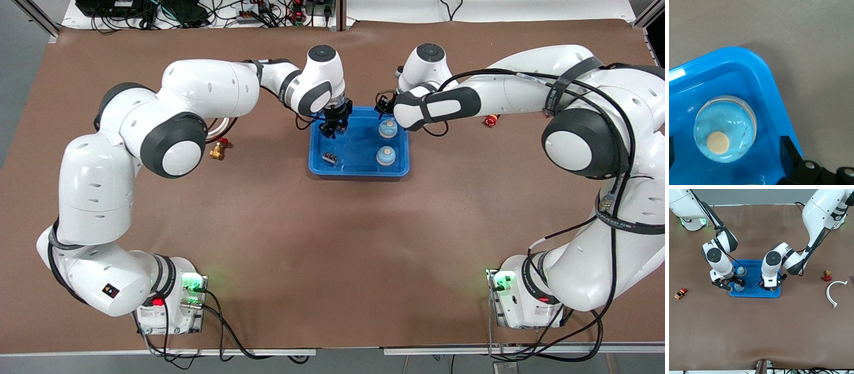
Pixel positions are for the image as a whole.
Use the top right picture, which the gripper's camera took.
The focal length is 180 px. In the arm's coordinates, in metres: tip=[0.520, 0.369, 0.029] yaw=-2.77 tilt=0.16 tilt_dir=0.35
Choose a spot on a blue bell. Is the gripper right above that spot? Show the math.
Blue bell: pixel (725, 128)
Where the gripper would land: (726, 139)
Offset right in the image ≈ 0.002 m
Offset up in the image ≈ 0.015 m
Image right, in the arm's axes = (cos(yaw), sin(yaw)) = (cos(-2.77), sin(-2.77)) = (-0.932, -0.363)
Image up, in the arm's axes = (-sin(yaw), cos(yaw)) = (0.363, -0.932)
Move = offset right × image right + offset up × image up = 0.002 × (-0.932, -0.363) + 0.015 × (0.363, -0.932) = (0.004, -0.015) m
Target = tip + move = (0.520, 0.369) + (0.004, -0.015) = (0.524, 0.354) m
Distance to move = √(0.004² + (-0.015)²) = 0.016 m
Lined up (within 0.02 m)? 0.016 < 0.02, so yes
